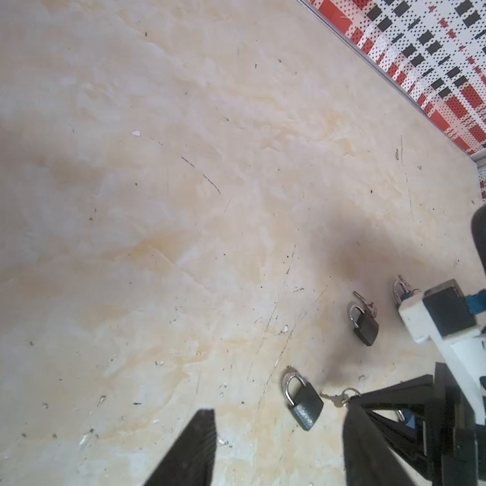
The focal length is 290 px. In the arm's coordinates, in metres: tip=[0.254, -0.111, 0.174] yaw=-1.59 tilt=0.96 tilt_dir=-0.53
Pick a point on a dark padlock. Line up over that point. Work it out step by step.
Dark padlock: pixel (366, 327)
Where the gripper would land: (149, 393)
Gap right in the picture ≈ 0.247 m
Gap up in the picture ≈ 0.060 m
Picture right, in the arm's axes = (cos(yaw), sin(yaw)) = (cos(-1.59), sin(-1.59)) = (-0.019, -1.000)
Picture up, in the arm's axes = (-sin(yaw), cos(yaw)) = (1.000, -0.019)
Move = gap right * picture right + gap up * picture up = 0.247 * (-0.019, -1.000) + 0.060 * (1.000, -0.019) = (0.055, -0.248) m
Goal = tip + move = (0.254, -0.111) + (0.055, -0.248) = (0.309, -0.359) m
Distance to move = sqrt(0.055^2 + (-0.248)^2) = 0.254 m
Lined up already (within 0.02 m)? 0.254 >= 0.02, so no
